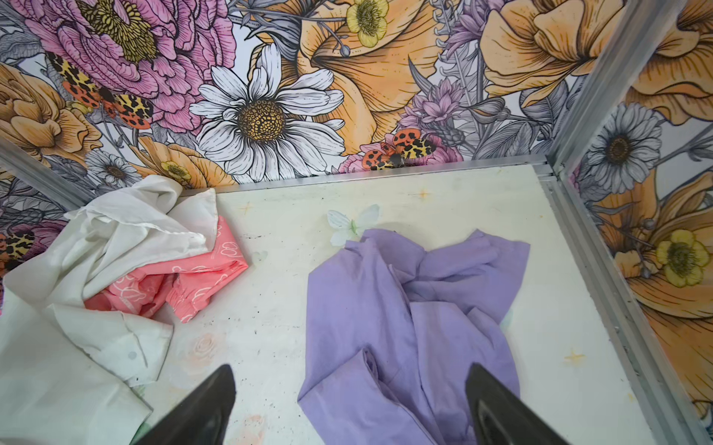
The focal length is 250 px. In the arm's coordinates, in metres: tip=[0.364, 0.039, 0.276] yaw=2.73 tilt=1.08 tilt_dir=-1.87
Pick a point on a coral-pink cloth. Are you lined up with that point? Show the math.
Coral-pink cloth: at (184, 282)
Going straight down, the gripper lands at: (385, 404)
Gap right in the image: about -0.331 m
Gap up in the image: about 0.172 m
Image right, in the arm's axes = (cos(yaw), sin(yaw)) = (cos(2.73), sin(2.73)) = (-0.916, 0.400)
Image up, in the arm's axes = (-sin(yaw), cos(yaw)) = (-0.400, -0.916)
Move = gap right * image right + gap up * image up = -0.331 * (-0.916, 0.400) + 0.172 * (-0.400, -0.916) = (0.234, -0.290) m
Target = tip + move = (0.364, 0.039) + (0.234, -0.290) = (0.598, -0.251) m
Length of the move = sqrt(0.234^2 + (-0.290)^2) = 0.373 m
Lined up (within 0.02 m)? 0.373 >= 0.02, so no
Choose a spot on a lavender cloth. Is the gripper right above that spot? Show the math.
Lavender cloth: at (407, 309)
Going straight down, the gripper lands at: (385, 404)
Gap right in the image: about 0.034 m
Gap up in the image: about 0.094 m
Image right, in the arm's axes = (cos(yaw), sin(yaw)) = (cos(2.73), sin(2.73)) = (-0.916, 0.400)
Image up, in the arm's axes = (-sin(yaw), cos(yaw)) = (-0.400, -0.916)
Move = gap right * image right + gap up * image up = 0.034 * (-0.916, 0.400) + 0.094 * (-0.400, -0.916) = (-0.069, -0.073) m
Target = tip + move = (0.364, 0.039) + (-0.069, -0.073) = (0.295, -0.034) m
Length of the move = sqrt((-0.069)^2 + (-0.073)^2) = 0.100 m
Lined up (within 0.02 m)? 0.100 >= 0.02, so no
